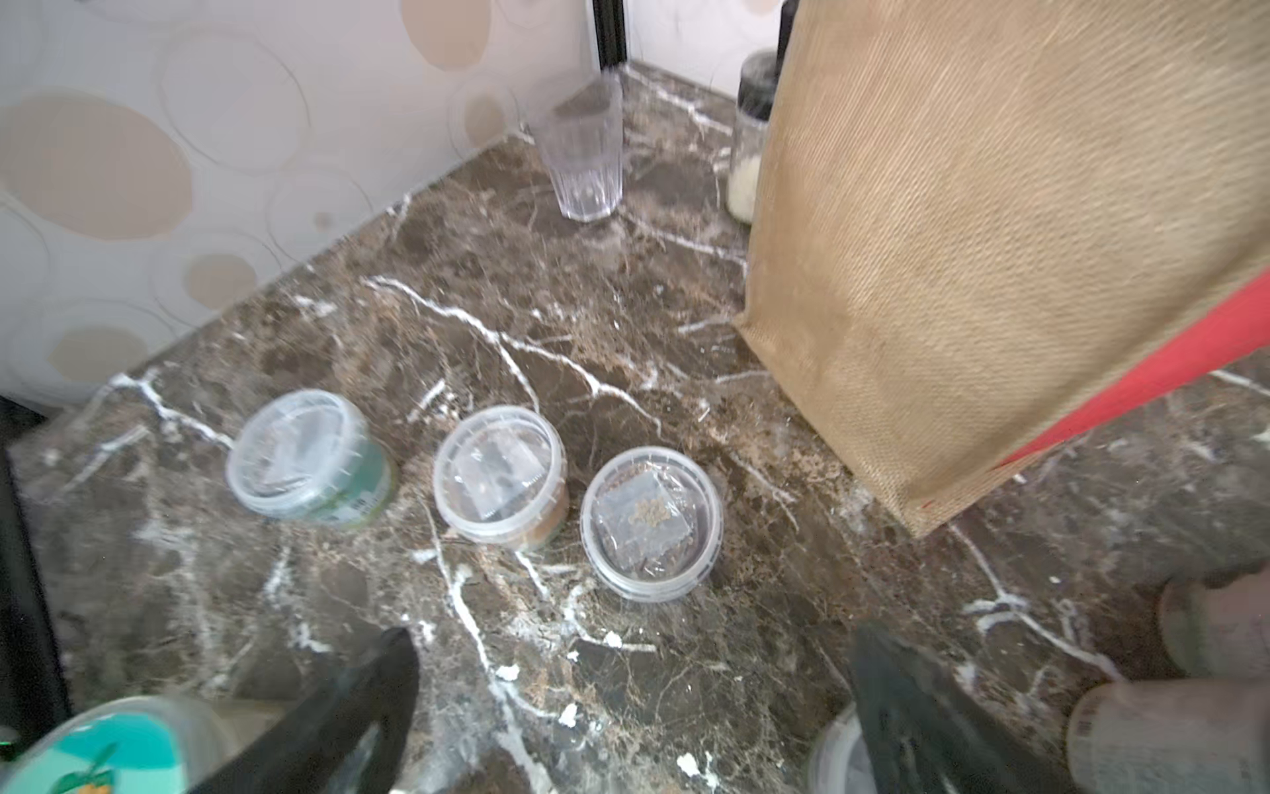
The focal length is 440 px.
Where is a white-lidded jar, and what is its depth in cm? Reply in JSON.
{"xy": [650, 503], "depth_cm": 22.2}
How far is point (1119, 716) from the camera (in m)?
0.196
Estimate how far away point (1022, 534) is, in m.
0.260
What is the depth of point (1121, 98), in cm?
12.9
